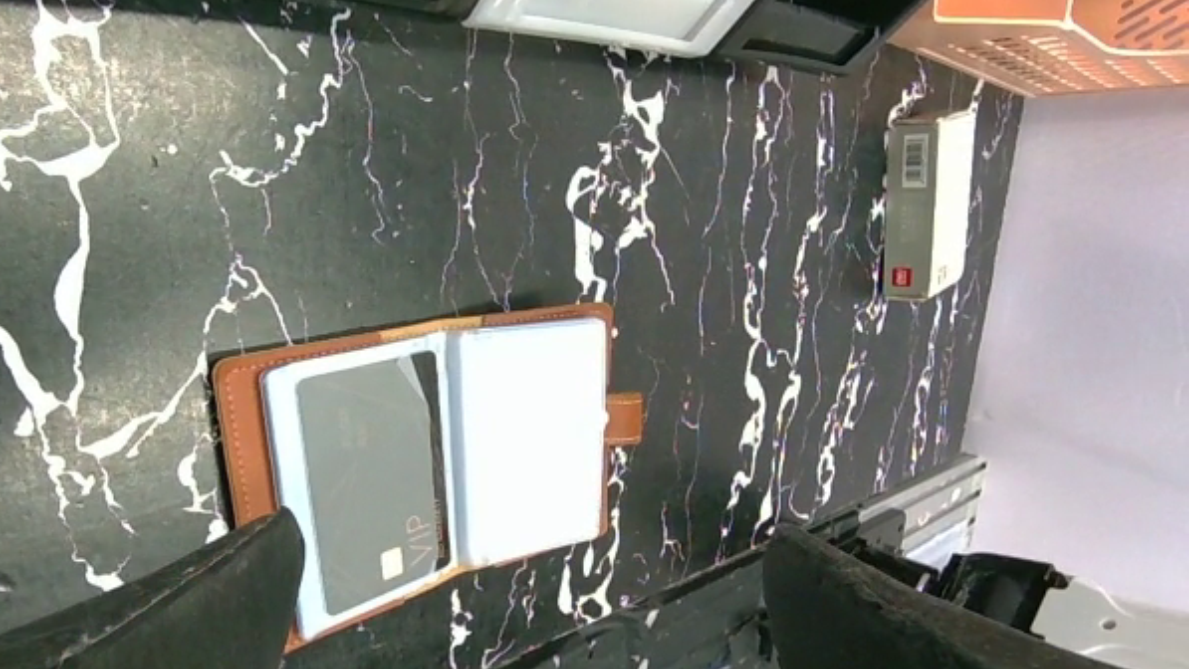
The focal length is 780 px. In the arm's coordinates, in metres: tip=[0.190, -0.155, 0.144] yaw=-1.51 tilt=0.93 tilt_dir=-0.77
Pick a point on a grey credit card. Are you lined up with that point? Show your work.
Grey credit card: pixel (367, 417)
Going straight down, the gripper lands at: (240, 402)
Offset right in the picture: about 0.041 m
Offset up in the picture: about -0.012 m
Picture right, in the arm's axes = (cos(yaw), sin(yaw)) = (cos(-1.51), sin(-1.51)) = (0.061, -0.998)
Picture up, in the arm's axes = (-sin(yaw), cos(yaw)) = (0.998, 0.061)
Move = offset right * picture right + offset up * picture up = 0.041 * (0.061, -0.998) + (-0.012) * (0.998, 0.061) = (-0.009, -0.042) m
New position = tip + move = (0.190, -0.155) + (-0.009, -0.042) = (0.181, -0.197) m
Distance to move = sqrt((-0.009)^2 + (-0.042)^2) = 0.043 m
Lined up (within 0.02 m)? 0.043 >= 0.02, so no
